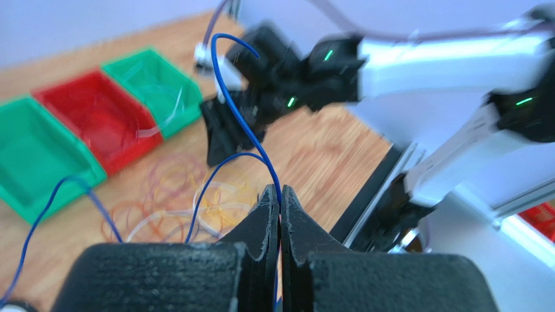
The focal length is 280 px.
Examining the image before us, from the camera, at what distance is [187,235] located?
0.489m

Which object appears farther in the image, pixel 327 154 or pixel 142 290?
pixel 327 154

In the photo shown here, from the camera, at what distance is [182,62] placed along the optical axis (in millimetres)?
717

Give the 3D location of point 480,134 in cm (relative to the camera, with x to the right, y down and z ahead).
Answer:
(26.7, -3.3, 37.4)

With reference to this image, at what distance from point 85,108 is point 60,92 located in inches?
2.42

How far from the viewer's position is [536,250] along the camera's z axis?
0.725m

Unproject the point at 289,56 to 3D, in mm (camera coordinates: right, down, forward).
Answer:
(10, -123, 338)

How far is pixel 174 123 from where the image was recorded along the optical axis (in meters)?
0.556

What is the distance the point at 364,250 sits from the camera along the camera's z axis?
569 millimetres

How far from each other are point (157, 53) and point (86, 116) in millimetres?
191

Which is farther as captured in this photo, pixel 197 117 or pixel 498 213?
pixel 498 213

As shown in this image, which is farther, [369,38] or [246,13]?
[246,13]

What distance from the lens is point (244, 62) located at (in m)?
0.332

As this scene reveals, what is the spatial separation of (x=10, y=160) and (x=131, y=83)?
256 millimetres

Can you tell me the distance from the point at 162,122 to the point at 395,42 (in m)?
0.471

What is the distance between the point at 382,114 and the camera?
2.769ft

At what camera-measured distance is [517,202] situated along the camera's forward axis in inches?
28.44
